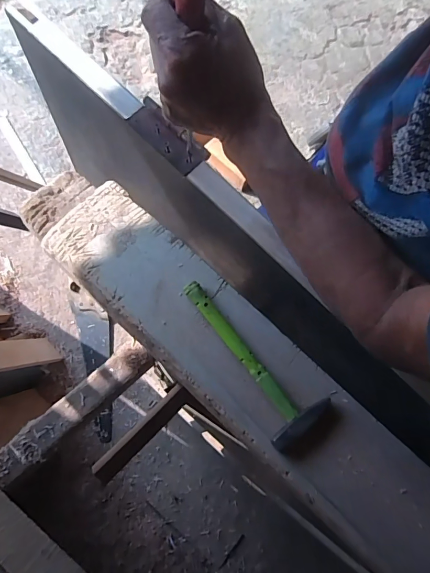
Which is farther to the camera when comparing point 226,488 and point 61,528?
point 226,488

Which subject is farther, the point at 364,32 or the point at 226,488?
the point at 364,32

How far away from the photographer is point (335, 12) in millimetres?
1703

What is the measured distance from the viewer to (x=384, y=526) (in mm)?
471

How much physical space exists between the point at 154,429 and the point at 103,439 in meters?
0.521

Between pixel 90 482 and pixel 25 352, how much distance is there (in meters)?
0.400

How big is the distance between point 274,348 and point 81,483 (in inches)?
31.87

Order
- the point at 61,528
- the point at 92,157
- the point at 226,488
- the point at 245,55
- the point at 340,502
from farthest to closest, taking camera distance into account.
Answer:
1. the point at 226,488
2. the point at 61,528
3. the point at 92,157
4. the point at 340,502
5. the point at 245,55

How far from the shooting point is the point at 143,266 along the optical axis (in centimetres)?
52.9

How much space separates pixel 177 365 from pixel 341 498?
261 millimetres

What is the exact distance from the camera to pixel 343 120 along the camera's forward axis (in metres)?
0.386

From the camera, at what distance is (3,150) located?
134.2 cm

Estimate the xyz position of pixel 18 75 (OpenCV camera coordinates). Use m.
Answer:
(-0.710, -0.754, 1.429)

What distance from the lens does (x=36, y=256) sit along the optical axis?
4.076 feet

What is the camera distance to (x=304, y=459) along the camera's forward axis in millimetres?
482

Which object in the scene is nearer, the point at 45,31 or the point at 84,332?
the point at 45,31

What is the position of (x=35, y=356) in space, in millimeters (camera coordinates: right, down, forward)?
(-491, 193, 1028)

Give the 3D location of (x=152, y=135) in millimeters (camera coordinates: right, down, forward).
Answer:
(-78, -182, 488)

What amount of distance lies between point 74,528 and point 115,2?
184.5 cm

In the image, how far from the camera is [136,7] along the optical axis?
1605 mm

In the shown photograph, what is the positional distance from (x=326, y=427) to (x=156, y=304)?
27.4 centimetres

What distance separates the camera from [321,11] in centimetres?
169.4

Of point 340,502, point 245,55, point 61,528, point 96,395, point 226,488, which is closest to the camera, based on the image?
point 245,55
